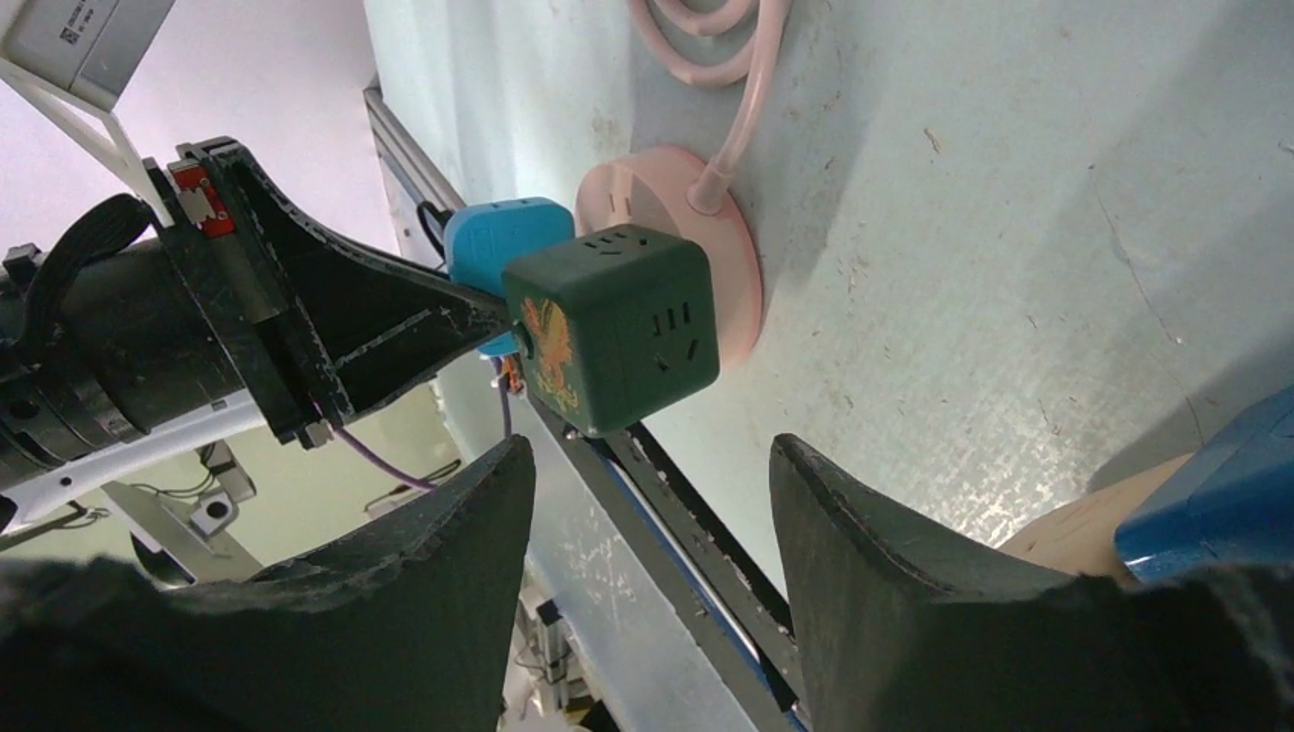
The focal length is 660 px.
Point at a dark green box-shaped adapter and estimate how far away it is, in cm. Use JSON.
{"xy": [608, 293], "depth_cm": 19.9}
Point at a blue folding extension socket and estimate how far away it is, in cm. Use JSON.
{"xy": [1215, 517], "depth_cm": 9.6}
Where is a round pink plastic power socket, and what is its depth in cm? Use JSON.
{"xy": [635, 186], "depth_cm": 25.0}
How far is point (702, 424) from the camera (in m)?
0.341
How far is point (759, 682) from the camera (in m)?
0.391
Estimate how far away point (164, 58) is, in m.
0.565
